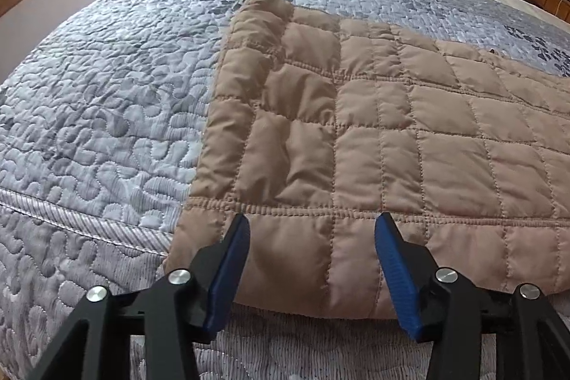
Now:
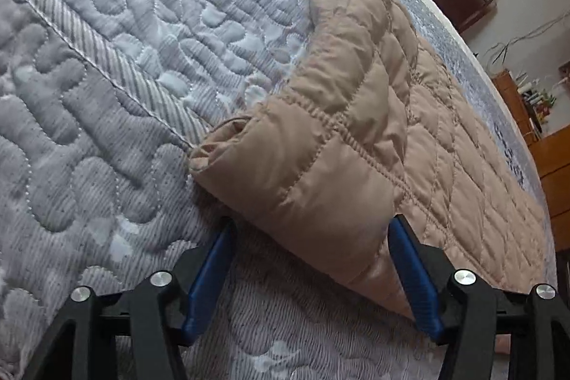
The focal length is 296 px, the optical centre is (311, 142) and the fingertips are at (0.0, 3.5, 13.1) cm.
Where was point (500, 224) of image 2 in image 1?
[521, 153]
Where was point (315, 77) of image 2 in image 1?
[202, 175]
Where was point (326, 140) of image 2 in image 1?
[223, 221]
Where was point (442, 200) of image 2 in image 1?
[401, 190]
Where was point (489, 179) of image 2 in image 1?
[486, 113]
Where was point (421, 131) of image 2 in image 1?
[351, 135]
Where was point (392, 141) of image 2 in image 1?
[298, 179]
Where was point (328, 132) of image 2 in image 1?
[223, 214]
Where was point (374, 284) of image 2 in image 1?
[343, 309]
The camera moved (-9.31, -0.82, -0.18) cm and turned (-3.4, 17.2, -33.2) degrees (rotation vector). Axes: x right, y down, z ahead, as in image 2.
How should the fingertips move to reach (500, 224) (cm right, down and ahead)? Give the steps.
Same point in image 1: (521, 153)
Lens distortion: too large to triangulate
Depth by eye ≈ 21.6 cm
Right of the camera ≈ 16.8 cm
Down from the camera ≈ 7.2 cm
From the fingertips = (right, down, depth) − fingertips = (16.8, 7.2, 21.6) − (0.0, 3.5, 13.1) = (16.8, 3.7, 8.5) cm
Between the fingers? no
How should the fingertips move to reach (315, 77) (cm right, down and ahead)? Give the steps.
Same point in image 1: (202, 175)
Lens distortion: small
With the camera's turn undone = (202, 175) rotated by (3.4, -17.2, 33.2) degrees = (95, 57)
Shift in x = 95 − 315 = -220 px
Pixels from centre = 95 − 311 = -216 px
Depth = (focal length × move right − pixels from centre × move ahead) ÷ shift = (296 × (-9.31) − (-216) × (-0.18)) ÷ (-220) = (-2755.76 − 38.88) ÷ (-220) = -2794.64 ÷ (-220) = 12.7 cm
Right of the camera = (x − centre x) × depth ÷ focal length = (315 − 311) × 12.7 ÷ 296 = 0.2 cm
Down from the camera = (y − centre y) × depth ÷ focal length = (77 − 142) × 12.7 ÷ 296 = -2.8 cm
From the fingertips = (right, down, depth) − fingertips = (0.2, -2.8, 12.7) − (0.0, 3.5, 13.1) = (0.2, -6.3, -0.4) cm
Between the fingers? no
